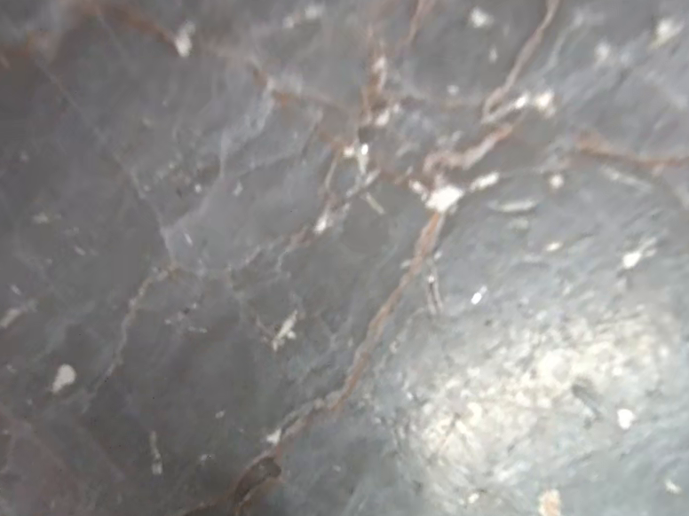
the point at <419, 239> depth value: 0.10 m
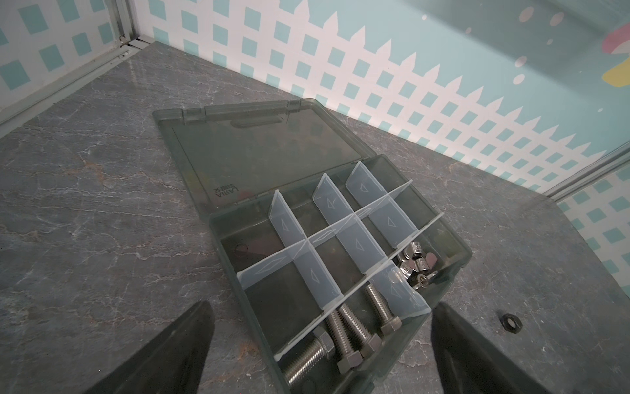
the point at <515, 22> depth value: 0.42 m
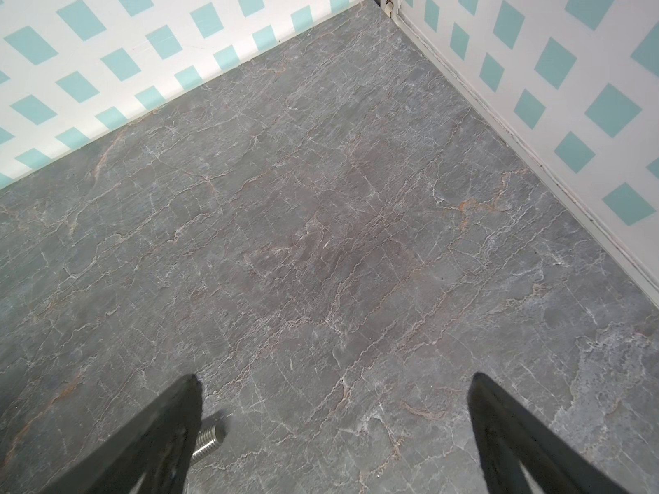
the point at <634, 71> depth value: 0.19 m
